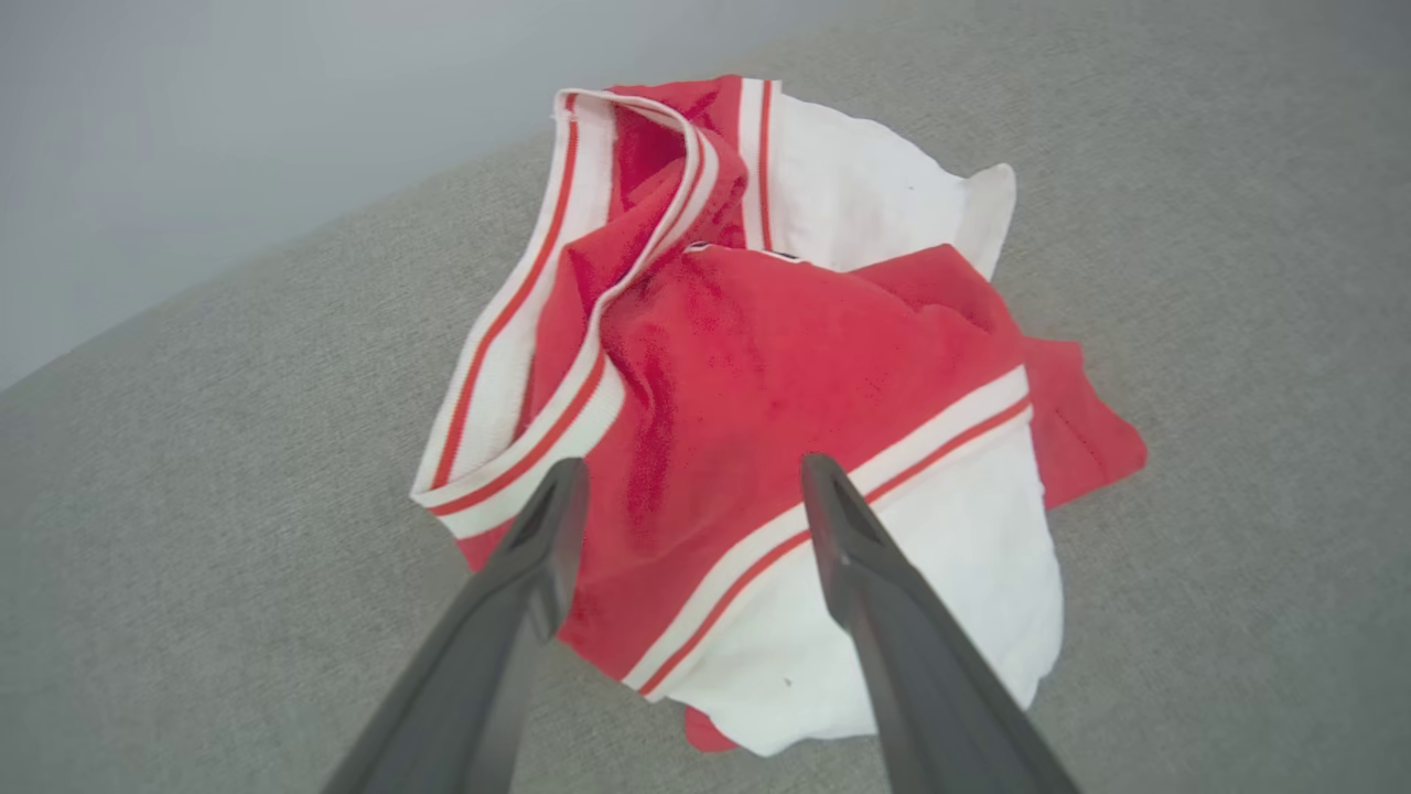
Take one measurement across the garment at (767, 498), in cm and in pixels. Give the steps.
Real size ≈ 23.9 cm
Edge pixels: (687, 710), (903, 140)
Size in the image = √((903 - 687)² + (710 - 140)²) = 610 px
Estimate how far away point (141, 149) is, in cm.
36.8
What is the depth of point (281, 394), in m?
0.243
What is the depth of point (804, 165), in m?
0.233
